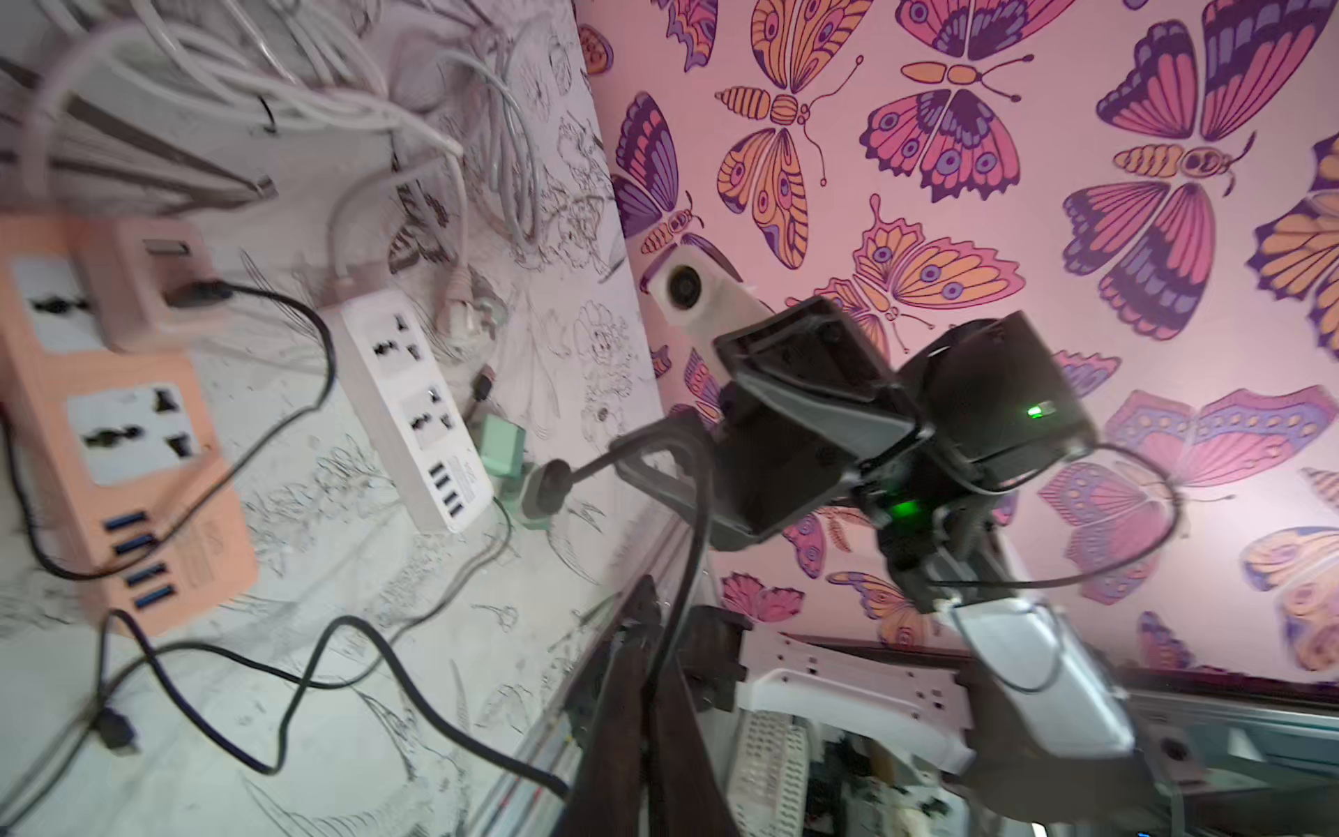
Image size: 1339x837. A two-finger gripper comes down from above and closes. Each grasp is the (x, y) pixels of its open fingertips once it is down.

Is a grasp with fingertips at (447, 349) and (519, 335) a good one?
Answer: No

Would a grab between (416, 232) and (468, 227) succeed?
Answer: Yes

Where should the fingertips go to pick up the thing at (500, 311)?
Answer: [[424, 242], [470, 243]]

